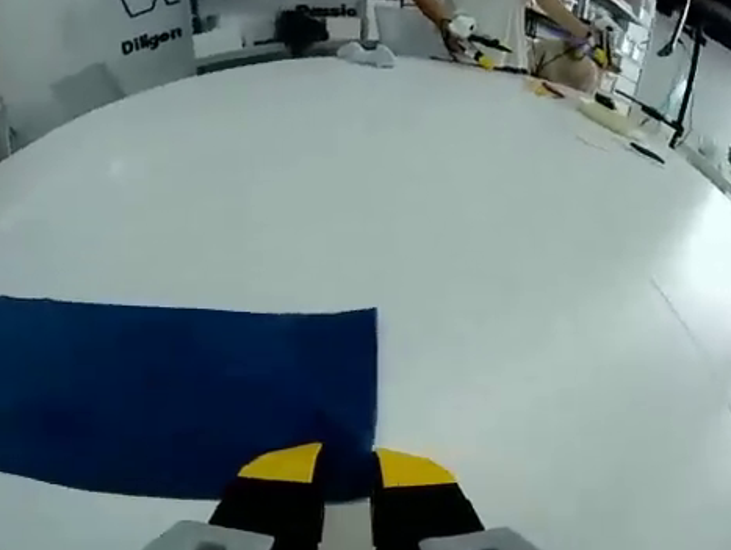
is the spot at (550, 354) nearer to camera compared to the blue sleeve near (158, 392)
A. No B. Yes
A. No
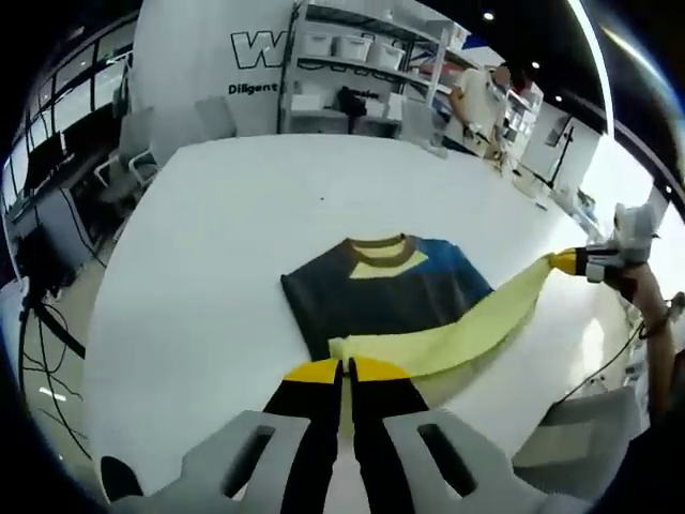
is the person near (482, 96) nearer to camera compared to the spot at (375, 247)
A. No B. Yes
A. No
